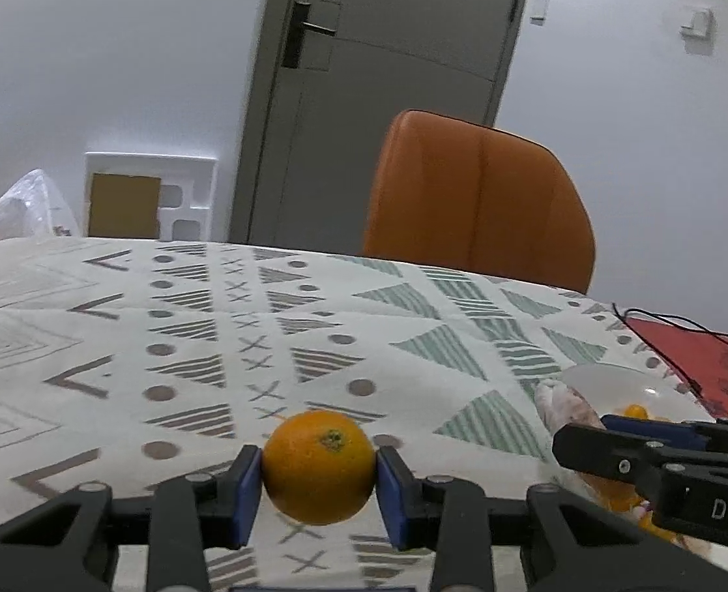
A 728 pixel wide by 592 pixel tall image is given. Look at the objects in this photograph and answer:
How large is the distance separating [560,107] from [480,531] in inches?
62.14

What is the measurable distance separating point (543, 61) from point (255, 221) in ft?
3.842

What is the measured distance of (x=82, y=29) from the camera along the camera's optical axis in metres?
1.217

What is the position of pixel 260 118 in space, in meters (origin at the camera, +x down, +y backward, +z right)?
(-0.603, -1.537, -0.337)

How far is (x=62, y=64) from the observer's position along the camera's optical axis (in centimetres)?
124.9

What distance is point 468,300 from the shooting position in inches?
19.00

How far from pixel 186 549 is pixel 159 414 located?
197 millimetres

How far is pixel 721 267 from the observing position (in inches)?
33.01

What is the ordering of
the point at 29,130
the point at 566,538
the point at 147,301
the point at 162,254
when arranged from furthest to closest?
the point at 29,130 > the point at 162,254 > the point at 147,301 > the point at 566,538

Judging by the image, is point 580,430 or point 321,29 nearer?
point 580,430

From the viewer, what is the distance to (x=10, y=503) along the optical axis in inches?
6.36

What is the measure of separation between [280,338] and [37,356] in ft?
0.551

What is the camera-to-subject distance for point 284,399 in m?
0.283

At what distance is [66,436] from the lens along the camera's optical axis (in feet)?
0.681

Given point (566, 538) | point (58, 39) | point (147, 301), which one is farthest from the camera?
point (58, 39)

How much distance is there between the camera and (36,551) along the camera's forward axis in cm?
5.5

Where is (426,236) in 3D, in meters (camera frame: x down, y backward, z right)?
(-0.092, -0.751, 0.098)

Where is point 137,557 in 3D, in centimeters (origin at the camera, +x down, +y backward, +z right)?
(11.1, -16.9, -9.6)

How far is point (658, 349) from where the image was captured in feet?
1.759

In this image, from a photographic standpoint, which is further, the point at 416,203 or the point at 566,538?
the point at 416,203

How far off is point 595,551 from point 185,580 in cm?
6.4

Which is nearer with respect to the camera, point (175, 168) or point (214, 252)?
point (214, 252)

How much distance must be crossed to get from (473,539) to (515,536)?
0.078 ft
